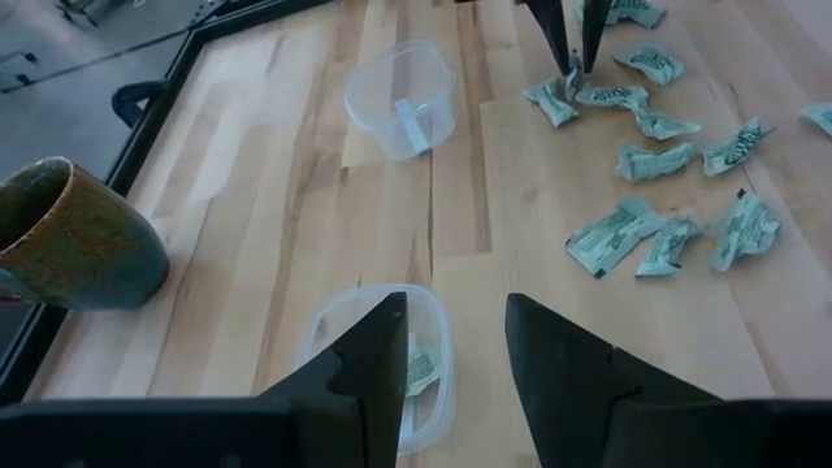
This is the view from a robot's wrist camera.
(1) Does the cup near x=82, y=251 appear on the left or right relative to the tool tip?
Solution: left
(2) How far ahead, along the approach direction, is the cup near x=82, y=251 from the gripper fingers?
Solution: 17.8 centimetres
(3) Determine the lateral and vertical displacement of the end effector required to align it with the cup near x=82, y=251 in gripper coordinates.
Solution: left by 25.1 centimetres and down by 5.5 centimetres
